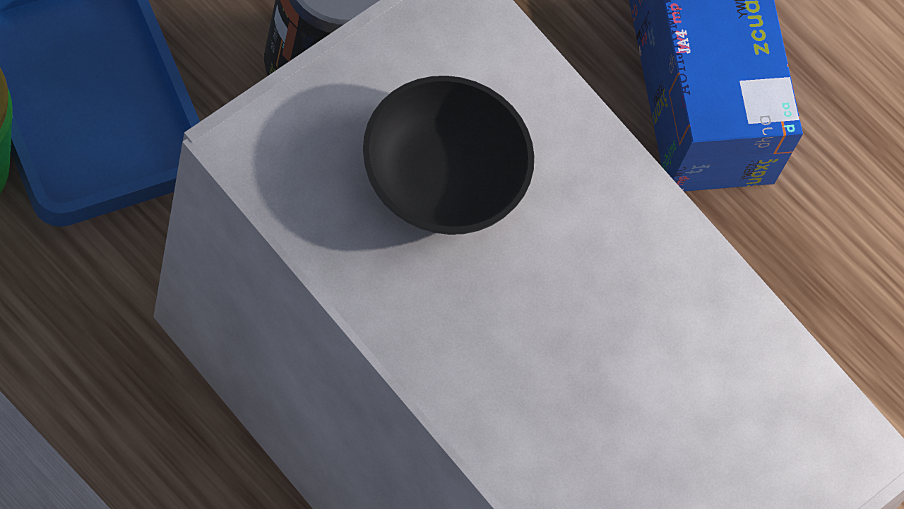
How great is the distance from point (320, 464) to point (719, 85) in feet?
1.035

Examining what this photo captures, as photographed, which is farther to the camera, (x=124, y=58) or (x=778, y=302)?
(x=124, y=58)

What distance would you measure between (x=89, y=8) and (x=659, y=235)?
16.19 inches

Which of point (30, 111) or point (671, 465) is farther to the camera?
point (30, 111)

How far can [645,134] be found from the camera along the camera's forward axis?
1804mm

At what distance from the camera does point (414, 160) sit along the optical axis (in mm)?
1526

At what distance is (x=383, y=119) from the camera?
4.980ft

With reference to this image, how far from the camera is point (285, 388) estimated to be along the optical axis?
160.5cm

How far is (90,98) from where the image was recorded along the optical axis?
5.766 ft

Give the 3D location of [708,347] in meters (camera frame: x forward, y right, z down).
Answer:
(1.514, 0.122, 0.044)

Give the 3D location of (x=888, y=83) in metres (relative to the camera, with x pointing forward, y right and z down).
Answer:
(1.841, 0.253, -0.099)

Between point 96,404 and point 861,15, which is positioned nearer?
point 96,404

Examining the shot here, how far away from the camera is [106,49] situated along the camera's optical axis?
5.811 feet

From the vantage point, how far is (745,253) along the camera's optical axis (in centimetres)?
178.3

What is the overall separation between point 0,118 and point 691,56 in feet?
1.255

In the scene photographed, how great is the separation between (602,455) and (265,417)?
0.243 meters

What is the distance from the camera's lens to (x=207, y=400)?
5.578 ft
